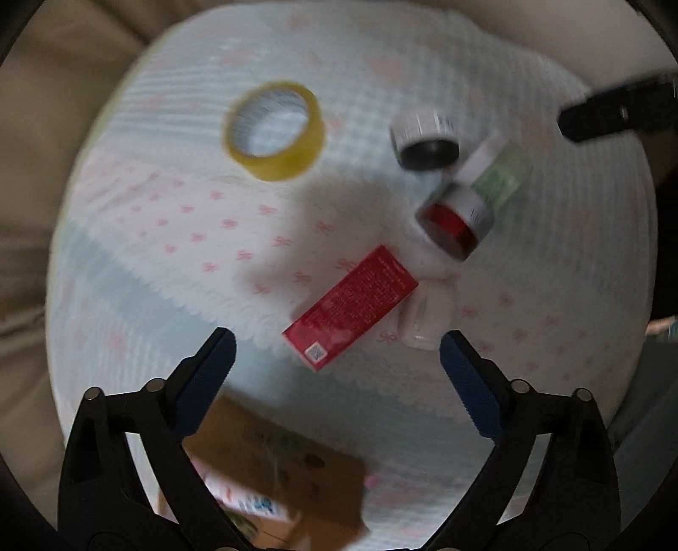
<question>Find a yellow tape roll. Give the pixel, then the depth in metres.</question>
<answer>(x=276, y=131), 0.218 metres</answer>
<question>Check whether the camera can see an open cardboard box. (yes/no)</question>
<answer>Yes.</answer>
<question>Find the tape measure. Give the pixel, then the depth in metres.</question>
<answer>I can't answer that: there isn't a tape measure in the photo.</answer>
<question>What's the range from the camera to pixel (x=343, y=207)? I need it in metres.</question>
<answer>Around 0.206 metres.</answer>
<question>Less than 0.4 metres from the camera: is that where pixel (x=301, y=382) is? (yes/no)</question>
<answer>Yes.</answer>
